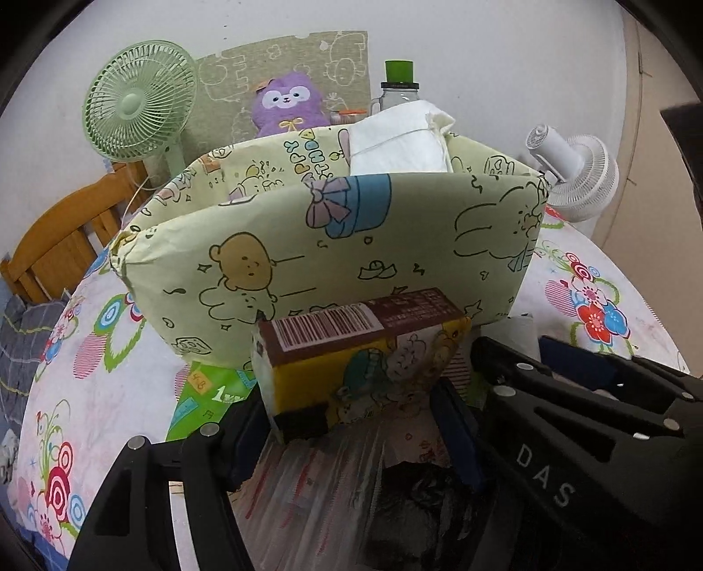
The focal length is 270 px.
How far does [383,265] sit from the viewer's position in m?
0.106

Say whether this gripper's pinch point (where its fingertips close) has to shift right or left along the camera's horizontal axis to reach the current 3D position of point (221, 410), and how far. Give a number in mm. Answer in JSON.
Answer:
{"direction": "left", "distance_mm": 61}

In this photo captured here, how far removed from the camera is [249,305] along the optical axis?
0.104 meters

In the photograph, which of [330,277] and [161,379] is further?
[161,379]

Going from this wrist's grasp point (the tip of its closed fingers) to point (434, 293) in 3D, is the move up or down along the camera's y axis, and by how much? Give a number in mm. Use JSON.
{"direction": "up", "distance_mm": 40}

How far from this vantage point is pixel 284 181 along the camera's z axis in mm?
208

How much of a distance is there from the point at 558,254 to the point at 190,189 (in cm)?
32.7

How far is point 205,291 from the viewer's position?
92mm

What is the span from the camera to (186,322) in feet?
0.331

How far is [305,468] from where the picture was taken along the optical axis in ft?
0.349

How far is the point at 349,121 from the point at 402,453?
21.96 inches

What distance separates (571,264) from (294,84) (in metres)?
0.556

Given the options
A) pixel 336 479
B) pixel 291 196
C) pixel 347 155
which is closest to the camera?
pixel 291 196

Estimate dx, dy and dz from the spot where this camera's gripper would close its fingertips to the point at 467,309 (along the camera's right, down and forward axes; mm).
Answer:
(62, -33, 8)

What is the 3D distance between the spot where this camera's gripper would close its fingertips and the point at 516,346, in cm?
9.2

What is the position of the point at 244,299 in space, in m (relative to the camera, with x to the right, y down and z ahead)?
(-0.043, -0.003, 0.100)

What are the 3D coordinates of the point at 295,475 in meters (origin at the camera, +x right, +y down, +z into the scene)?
(-0.027, 0.077, 0.104)

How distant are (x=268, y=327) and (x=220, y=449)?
0.131 ft

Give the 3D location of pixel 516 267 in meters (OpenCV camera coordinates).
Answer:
(0.086, -0.021, 0.124)

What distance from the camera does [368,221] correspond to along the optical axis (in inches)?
3.55

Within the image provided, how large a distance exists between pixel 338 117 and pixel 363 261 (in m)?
0.500

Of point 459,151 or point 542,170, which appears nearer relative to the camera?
point 459,151

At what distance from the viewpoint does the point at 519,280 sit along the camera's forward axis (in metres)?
0.132

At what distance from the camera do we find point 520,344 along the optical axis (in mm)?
130

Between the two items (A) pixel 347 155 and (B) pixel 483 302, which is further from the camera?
(A) pixel 347 155

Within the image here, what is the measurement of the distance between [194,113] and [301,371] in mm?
669

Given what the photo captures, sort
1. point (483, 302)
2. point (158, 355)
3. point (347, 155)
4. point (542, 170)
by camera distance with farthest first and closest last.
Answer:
point (542, 170) → point (347, 155) → point (158, 355) → point (483, 302)
